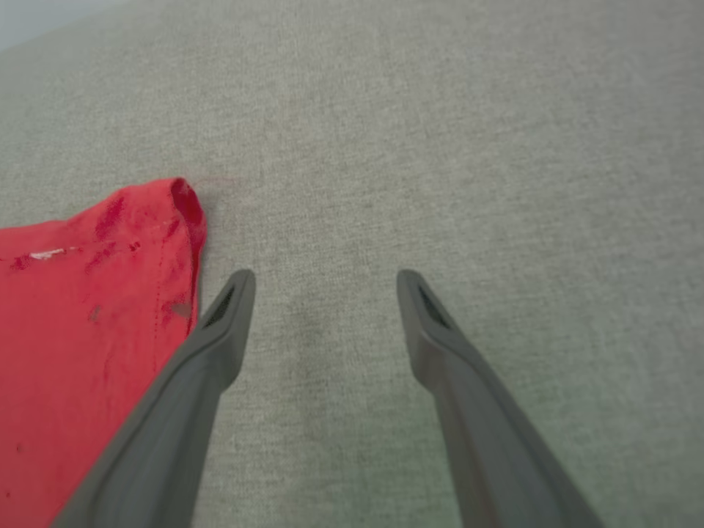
| camera distance difference the spot at pixel 72,204 vs the spot at pixel 473,188 | 0.029 m |
| line length the spot at pixel 30,278 to the spot at pixel 647,437 | 0.247 m |
| the spot at pixel 89,169 observed depth | 0.182 m |
| the spot at pixel 672,136 depth value | 0.141 m |
| true distance the spot at pixel 89,169 to the spot at pixel 58,166 | 0.026 m |
| 3D dist the spot at pixel 473,188 to the spot at pixel 72,204 | 0.194 m |
| depth reading for the spot at pixel 58,166 | 0.188 m |
